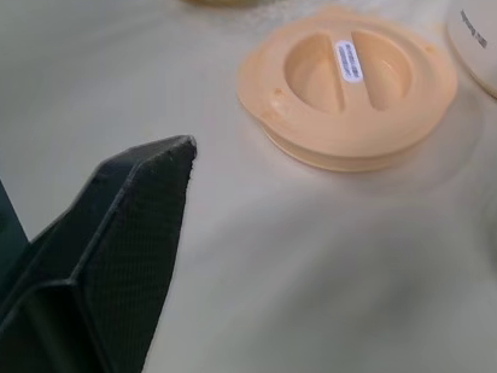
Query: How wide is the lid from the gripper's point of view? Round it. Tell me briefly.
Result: About 12 cm.
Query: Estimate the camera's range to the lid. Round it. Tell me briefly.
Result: Approximately 29 cm.
